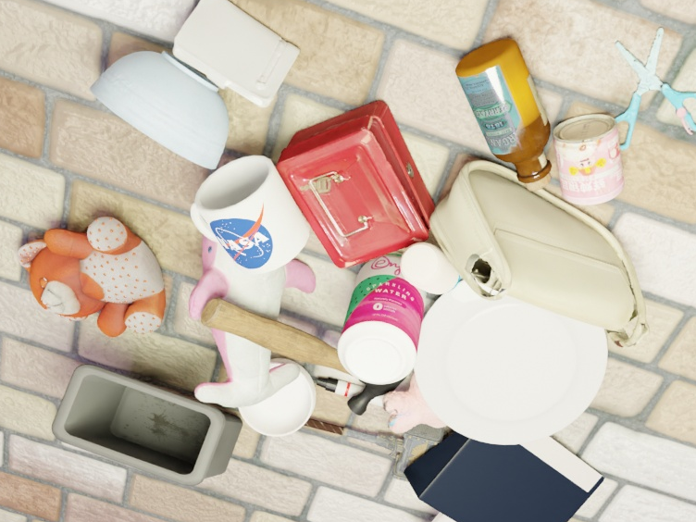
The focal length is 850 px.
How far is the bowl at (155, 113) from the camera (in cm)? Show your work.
Opposite edges: (104, 71), (223, 151)
True size ≈ 15.1 cm
Size in pixels = √((223 - 104)² + (151 - 71)²) = 143 px
Distance = focal length × true size / size in pixels = 850 × 15.1 / 143 = 89.8 cm
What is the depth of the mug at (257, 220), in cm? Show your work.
Opposite edges: (221, 167), (279, 267)
True size ≈ 12.5 cm
Size in pixels = √((279 - 221)² + (267 - 167)²) = 116 px
Distance = focal length × true size / size in pixels = 850 × 12.5 / 116 = 91.6 cm
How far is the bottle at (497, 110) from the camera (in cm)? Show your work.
Opposite edges: (481, 45), (540, 180)
True size ≈ 15.4 cm
Size in pixels = √((540 - 481)² + (180 - 45)²) = 147 px
Distance = focal length × true size / size in pixels = 850 × 15.4 / 147 = 89.0 cm
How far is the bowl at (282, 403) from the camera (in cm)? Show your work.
Opposite edges: (304, 368), (258, 433)
True size ≈ 10.8 cm
Size in pixels = √((304 - 258)² + (433 - 368)²) = 80 px
Distance = focal length × true size / size in pixels = 850 × 10.8 / 80 = 114.8 cm
